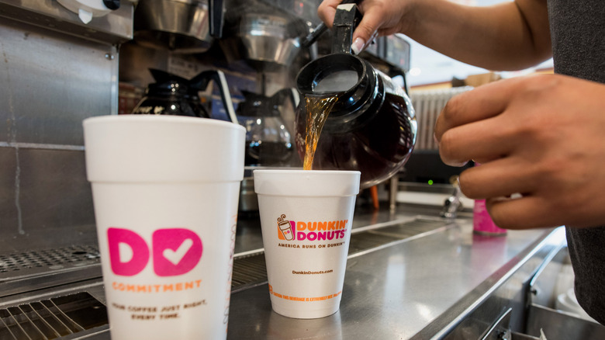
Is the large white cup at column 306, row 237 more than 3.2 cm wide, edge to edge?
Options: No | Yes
Yes
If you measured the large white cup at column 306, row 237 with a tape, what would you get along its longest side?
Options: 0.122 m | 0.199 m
0.122 m
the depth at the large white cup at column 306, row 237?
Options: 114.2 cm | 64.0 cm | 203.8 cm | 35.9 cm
35.9 cm
